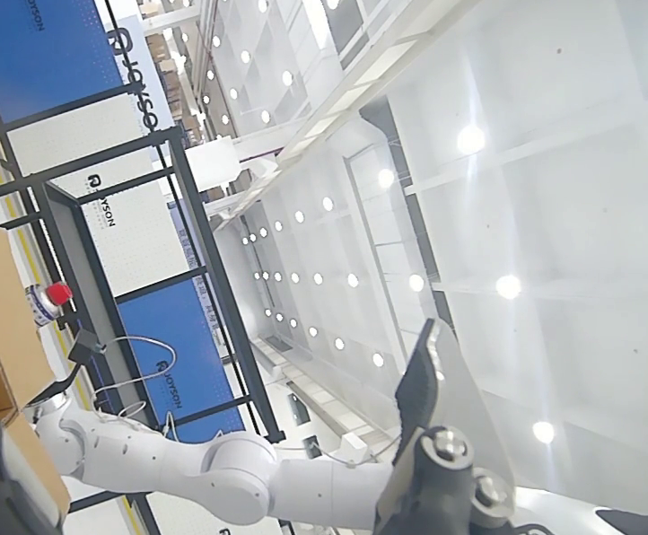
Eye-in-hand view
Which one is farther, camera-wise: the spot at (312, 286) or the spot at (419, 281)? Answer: The spot at (312, 286)
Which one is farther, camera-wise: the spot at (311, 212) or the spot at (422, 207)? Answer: The spot at (311, 212)
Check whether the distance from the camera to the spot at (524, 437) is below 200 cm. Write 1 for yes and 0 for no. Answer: 0
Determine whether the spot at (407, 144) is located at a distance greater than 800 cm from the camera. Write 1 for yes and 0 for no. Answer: 0
